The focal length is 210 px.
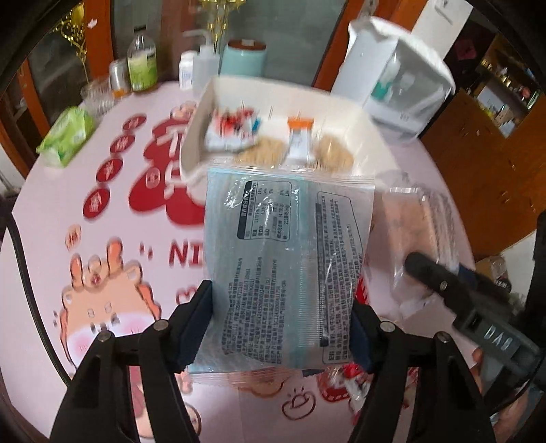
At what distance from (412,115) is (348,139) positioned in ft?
0.652

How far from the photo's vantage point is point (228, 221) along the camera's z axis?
12.0cm

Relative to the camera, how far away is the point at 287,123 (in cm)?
39.8

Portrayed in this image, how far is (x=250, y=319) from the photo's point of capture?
0.297 feet

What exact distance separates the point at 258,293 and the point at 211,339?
0.113 ft

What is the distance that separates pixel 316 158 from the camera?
1.092ft

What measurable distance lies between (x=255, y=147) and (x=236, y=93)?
0.472ft

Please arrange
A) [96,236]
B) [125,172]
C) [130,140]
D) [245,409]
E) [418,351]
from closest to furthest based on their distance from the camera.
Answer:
[418,351] < [245,409] < [96,236] < [125,172] < [130,140]

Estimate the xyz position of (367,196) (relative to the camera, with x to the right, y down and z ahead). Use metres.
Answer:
(0.070, -0.025, 0.139)

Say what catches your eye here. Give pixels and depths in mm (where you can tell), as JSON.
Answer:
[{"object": "clear packet", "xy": [420, 239]}, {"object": "mint-green canister", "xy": [244, 61], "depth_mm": 339}, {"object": "orange-topped pack", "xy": [300, 140], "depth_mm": 344}, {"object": "green-labelled bottle", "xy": [142, 65]}, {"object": "white squeeze bottle", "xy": [205, 65], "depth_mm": 333}, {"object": "red-and-white pack", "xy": [232, 131], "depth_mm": 289}]

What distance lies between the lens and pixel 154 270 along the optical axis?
0.748ft

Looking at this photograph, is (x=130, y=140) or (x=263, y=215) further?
(x=130, y=140)

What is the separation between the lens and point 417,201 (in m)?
0.124

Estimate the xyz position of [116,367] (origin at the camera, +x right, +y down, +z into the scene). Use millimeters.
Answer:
(-58, 51, 50)

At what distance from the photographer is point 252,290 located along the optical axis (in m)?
0.098

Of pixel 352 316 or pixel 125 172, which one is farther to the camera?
pixel 125 172

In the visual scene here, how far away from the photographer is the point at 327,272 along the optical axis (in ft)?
0.316

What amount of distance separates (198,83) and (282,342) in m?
0.511
